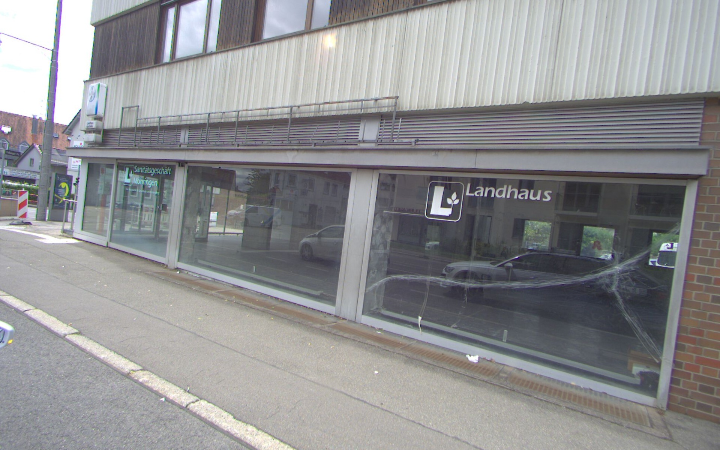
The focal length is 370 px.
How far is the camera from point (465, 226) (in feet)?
32.8

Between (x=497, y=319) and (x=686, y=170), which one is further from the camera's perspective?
(x=497, y=319)

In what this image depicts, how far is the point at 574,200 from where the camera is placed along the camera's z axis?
44.3ft

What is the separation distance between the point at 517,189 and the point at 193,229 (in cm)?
701

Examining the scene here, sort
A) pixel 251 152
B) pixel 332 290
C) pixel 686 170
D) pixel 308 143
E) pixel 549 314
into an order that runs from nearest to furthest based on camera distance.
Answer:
pixel 686 170 < pixel 308 143 < pixel 251 152 < pixel 332 290 < pixel 549 314

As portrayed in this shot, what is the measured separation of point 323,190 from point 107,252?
6.36 metres

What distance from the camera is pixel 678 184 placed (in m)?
3.70

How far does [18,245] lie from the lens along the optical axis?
9.14 metres

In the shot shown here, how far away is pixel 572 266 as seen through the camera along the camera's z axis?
1347 cm

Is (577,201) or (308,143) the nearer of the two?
(308,143)

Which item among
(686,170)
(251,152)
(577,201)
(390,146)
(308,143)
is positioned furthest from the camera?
(577,201)

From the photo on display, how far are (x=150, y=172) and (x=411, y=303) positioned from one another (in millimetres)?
6917

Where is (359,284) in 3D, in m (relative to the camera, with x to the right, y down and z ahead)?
(-0.03, 0.72, 5.64)

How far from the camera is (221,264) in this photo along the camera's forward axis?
8889mm

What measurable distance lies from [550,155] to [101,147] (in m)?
10.6

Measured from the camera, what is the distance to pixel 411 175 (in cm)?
523

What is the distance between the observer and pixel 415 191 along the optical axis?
58.1ft

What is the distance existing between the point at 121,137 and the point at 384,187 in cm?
798

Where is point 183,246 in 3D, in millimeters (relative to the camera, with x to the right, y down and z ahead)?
(-4024, 242, 8335)

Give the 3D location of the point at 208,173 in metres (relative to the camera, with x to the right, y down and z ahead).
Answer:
(-5.47, -2.12, 13.23)

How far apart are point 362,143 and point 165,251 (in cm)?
720

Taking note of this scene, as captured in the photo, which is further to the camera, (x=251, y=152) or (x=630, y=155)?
(x=251, y=152)

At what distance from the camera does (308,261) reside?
11592mm
